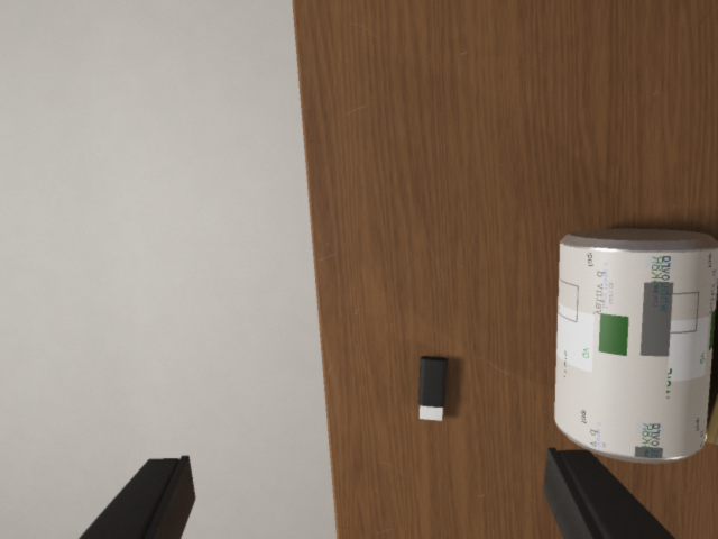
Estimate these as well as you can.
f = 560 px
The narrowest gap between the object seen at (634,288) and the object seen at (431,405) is 64 mm.
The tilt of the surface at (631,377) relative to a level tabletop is 17°.
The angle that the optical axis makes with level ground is 78°.
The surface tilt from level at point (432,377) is 0°.
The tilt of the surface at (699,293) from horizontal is 30°.
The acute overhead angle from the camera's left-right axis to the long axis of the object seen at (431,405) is 88°.
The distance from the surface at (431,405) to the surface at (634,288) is 145 mm.
